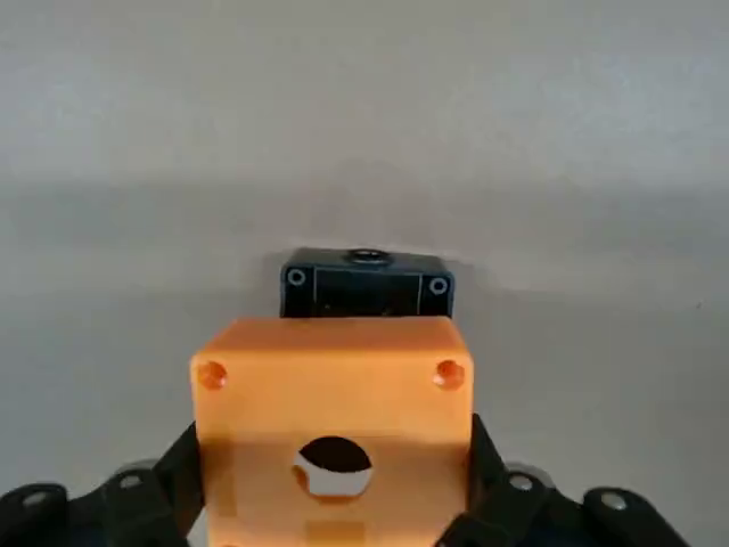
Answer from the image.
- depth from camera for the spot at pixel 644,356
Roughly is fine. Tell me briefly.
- Maybe 0.22 metres.
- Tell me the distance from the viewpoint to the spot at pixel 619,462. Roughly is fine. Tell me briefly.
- 0.23 metres, roughly.
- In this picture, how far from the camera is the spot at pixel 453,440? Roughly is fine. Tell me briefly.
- 0.12 metres, roughly.
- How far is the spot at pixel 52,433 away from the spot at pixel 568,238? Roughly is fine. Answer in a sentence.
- My estimate is 0.28 metres.
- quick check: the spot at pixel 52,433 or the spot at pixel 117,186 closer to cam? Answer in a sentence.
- I'd say the spot at pixel 117,186.
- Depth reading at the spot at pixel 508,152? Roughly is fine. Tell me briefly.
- Approximately 0.19 metres.
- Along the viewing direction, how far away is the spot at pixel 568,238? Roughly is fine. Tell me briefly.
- About 0.20 metres from the camera.
